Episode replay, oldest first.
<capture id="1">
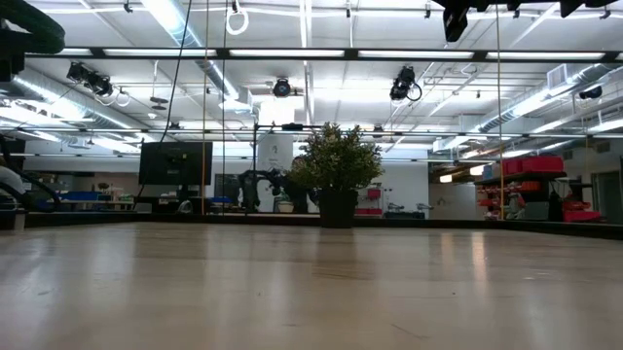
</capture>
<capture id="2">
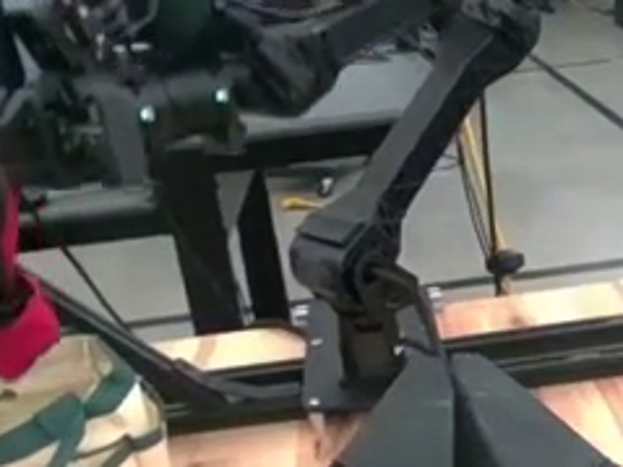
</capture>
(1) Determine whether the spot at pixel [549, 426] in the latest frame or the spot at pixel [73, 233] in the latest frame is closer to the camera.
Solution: the spot at pixel [549, 426] in the latest frame
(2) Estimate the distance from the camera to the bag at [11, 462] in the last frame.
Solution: ~49.2 centimeters
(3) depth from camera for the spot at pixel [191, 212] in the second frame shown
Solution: ~119.4 centimeters
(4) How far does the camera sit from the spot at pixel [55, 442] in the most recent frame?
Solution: ~50.2 centimeters
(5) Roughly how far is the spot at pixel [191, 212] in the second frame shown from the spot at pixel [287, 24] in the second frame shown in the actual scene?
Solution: ~61.3 centimeters
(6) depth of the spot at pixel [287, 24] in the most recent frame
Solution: ~61.2 centimeters
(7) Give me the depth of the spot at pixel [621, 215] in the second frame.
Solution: ~324.2 centimeters
